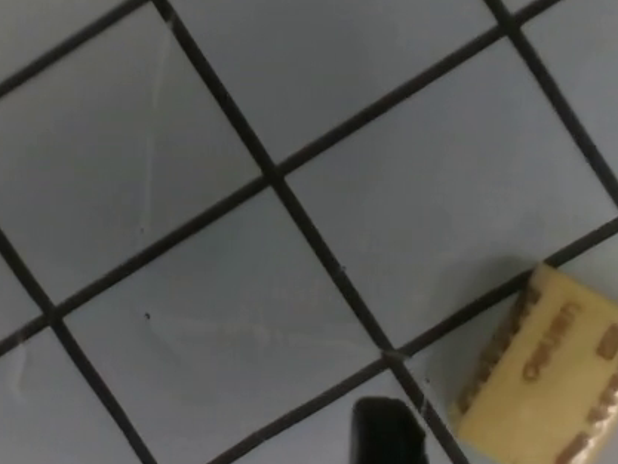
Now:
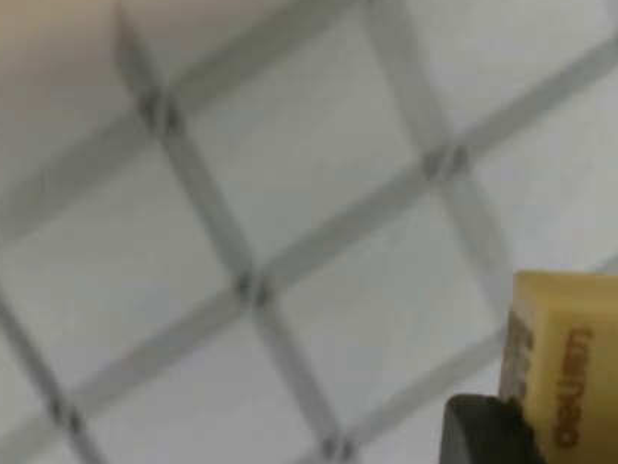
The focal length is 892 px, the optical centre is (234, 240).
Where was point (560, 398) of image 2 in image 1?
moved
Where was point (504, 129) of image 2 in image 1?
out of view
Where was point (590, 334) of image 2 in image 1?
moved
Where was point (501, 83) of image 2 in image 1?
out of view
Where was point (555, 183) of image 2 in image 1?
out of view
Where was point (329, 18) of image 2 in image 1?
out of view
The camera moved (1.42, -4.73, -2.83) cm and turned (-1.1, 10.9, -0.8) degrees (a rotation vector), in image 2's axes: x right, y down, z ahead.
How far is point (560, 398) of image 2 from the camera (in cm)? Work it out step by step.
In image 1: it moved, so can't triangulate
Estimated depth ≈ 10.3 cm
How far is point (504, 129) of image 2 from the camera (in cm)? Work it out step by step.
In image 1: out of view, so can't triangulate
Estimated depth ≈ 20.7 cm
